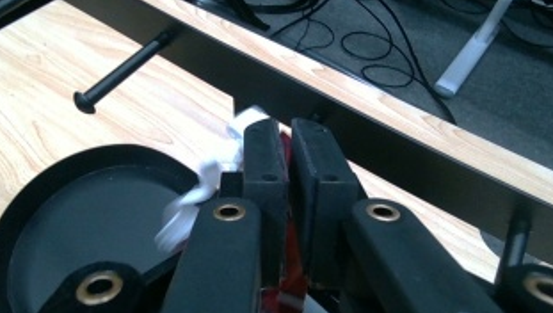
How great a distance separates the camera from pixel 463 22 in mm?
1625

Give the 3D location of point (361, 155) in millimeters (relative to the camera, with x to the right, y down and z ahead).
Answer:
(28, 0, 128)

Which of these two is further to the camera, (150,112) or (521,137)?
(521,137)

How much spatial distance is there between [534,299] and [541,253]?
6.9 cm

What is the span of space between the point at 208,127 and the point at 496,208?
11.02 inches

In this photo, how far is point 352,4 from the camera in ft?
5.415

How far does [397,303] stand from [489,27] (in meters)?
1.630

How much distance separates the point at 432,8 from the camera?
167.0 cm

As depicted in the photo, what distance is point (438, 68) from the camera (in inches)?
56.73

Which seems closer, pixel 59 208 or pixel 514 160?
pixel 59 208

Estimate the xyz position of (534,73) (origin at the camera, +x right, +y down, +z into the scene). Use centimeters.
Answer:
(94.1, -30.5, 145.7)

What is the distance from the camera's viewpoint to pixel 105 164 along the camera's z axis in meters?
0.316

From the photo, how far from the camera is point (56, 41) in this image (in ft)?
1.368

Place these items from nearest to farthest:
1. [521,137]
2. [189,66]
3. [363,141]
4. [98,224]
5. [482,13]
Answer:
[363,141] < [189,66] < [98,224] < [521,137] < [482,13]

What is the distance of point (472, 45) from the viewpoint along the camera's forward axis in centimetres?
145.9

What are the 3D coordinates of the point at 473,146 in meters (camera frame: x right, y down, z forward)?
(0.180, -0.009, 0.366)

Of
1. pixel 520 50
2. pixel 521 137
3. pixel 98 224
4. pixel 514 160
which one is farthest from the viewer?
pixel 520 50

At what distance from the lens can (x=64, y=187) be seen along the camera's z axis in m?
0.307

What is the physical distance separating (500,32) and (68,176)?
1750 millimetres

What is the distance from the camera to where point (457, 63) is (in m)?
1.395

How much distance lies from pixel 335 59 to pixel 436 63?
14.86 inches

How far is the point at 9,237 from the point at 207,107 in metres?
0.195

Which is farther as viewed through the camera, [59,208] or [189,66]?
[59,208]
